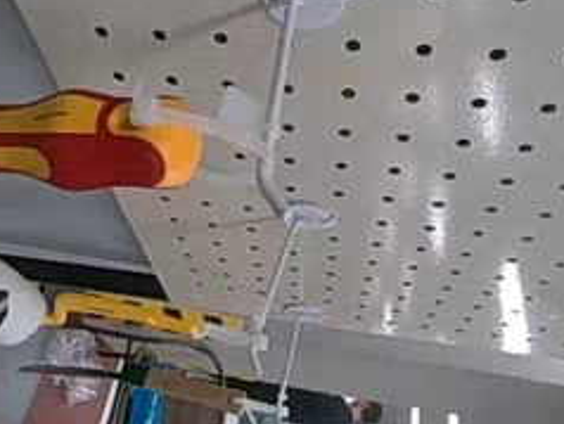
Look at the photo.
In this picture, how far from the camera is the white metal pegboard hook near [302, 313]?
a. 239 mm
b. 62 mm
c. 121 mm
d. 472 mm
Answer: d
